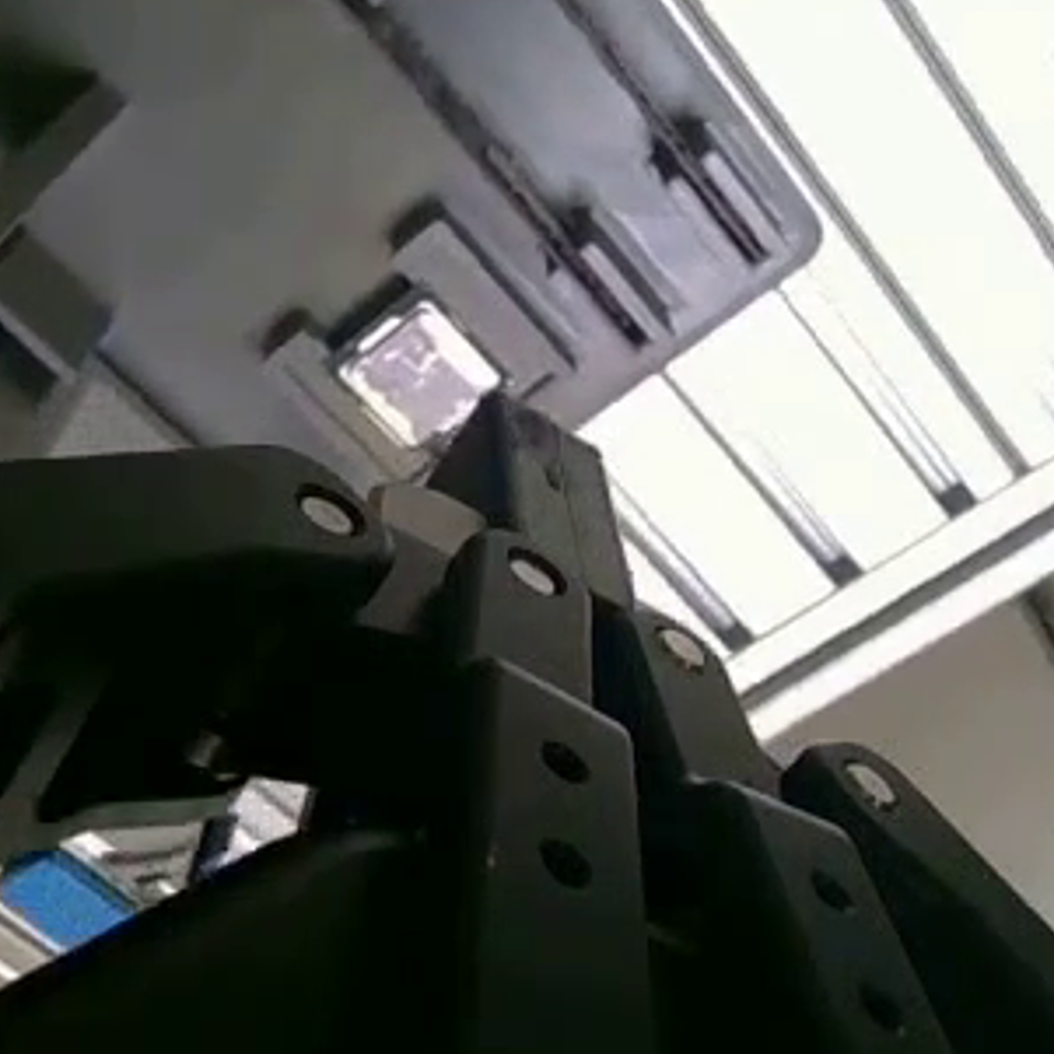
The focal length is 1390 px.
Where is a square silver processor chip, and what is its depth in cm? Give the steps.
Location: (414, 365)
Endpoints: (373, 412), (461, 332)
Size in the image = sqrt((461 - 373)**2 + (412 - 332)**2) = 119 px
Real size ~ 3.3 cm
Distance from the camera = focal length * real size / size in the image = 1390 * 3.3 / 119 = 38.5 cm
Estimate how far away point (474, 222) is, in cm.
35.7
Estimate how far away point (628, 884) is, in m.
0.082
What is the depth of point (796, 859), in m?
0.092
